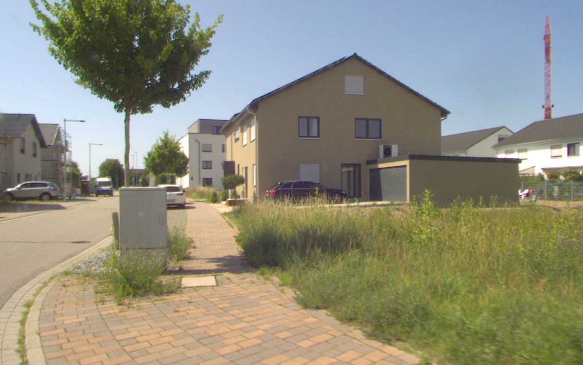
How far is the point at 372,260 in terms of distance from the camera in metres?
7.09

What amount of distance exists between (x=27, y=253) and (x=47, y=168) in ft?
165

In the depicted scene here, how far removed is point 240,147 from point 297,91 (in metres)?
8.30

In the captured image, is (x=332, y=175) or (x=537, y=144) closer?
(x=332, y=175)

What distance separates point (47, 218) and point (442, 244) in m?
18.2

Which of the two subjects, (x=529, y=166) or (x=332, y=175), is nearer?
(x=332, y=175)

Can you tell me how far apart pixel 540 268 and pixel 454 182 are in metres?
21.4

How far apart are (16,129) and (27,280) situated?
37851 mm

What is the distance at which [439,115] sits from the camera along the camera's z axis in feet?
106

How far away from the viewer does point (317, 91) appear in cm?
3007

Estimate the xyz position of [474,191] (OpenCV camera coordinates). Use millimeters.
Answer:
(10290, 509, 26415)

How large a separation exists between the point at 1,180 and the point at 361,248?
39.9m

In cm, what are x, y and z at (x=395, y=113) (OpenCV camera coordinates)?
(694, -441, 3144)

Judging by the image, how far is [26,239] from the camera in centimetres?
1278

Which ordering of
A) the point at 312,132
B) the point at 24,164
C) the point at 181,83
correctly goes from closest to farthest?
the point at 181,83 → the point at 312,132 → the point at 24,164

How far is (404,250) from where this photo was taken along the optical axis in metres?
7.71

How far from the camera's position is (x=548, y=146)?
2086 inches

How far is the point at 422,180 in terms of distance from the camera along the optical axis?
25.7m

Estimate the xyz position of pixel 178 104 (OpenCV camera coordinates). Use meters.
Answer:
(-2.36, -1.57, 9.79)

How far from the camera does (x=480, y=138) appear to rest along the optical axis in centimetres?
6843

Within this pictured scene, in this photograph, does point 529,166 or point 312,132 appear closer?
point 312,132

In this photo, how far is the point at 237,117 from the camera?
33296mm

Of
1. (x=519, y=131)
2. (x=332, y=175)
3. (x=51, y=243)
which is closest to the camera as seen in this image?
(x=51, y=243)
